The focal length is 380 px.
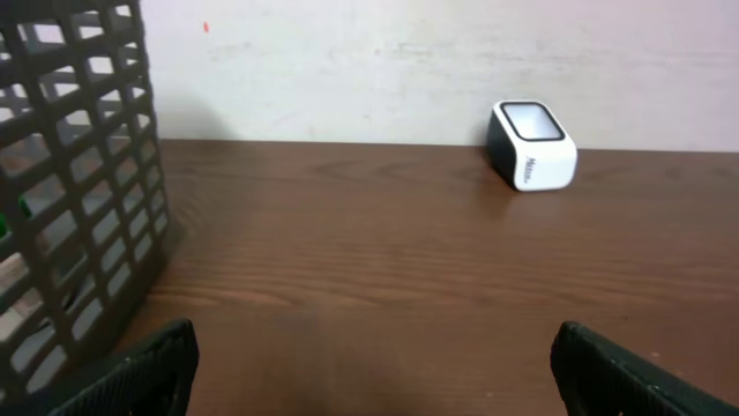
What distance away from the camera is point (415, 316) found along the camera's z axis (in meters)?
0.313

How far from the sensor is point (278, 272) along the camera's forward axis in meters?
0.350

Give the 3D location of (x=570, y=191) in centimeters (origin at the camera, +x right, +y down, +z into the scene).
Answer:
(26.5, -2.3, 49.7)

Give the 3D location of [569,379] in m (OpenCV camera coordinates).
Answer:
(0.047, 0.041, 0.088)

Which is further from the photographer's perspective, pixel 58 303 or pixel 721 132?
pixel 721 132

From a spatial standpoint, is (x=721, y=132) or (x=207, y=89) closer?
(x=207, y=89)

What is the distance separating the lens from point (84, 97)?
207 mm

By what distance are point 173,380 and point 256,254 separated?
28.9 centimetres

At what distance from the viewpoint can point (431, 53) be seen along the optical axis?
535 millimetres

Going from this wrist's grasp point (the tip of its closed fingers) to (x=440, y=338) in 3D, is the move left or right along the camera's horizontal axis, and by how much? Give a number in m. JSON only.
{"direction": "right", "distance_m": 0.055}

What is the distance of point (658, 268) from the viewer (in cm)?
37.3

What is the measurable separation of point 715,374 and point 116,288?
445 millimetres

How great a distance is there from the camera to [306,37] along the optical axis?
1.700 feet

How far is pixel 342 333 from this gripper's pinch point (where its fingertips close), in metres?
0.211

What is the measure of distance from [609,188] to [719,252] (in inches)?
5.55

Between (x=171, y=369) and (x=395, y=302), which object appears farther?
(x=395, y=302)

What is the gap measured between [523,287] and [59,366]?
1.134 feet

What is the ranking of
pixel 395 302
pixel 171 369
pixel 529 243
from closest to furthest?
pixel 171 369 < pixel 395 302 < pixel 529 243

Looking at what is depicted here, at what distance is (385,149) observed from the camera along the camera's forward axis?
58.3cm

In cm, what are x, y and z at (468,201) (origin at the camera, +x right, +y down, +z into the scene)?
(12.0, -0.9, 46.7)

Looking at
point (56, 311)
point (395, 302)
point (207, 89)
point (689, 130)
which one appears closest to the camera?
point (56, 311)

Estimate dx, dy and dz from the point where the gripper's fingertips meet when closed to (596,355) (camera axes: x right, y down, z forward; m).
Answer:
(0.048, -0.003, -0.017)

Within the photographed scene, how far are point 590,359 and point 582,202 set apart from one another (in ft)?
1.489

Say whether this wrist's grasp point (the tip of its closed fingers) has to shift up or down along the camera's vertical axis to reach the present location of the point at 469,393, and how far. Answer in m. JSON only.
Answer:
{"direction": "down", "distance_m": 0.094}

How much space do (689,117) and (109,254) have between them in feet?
2.602

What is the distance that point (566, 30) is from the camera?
0.522 m

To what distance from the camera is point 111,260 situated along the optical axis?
10.11 inches
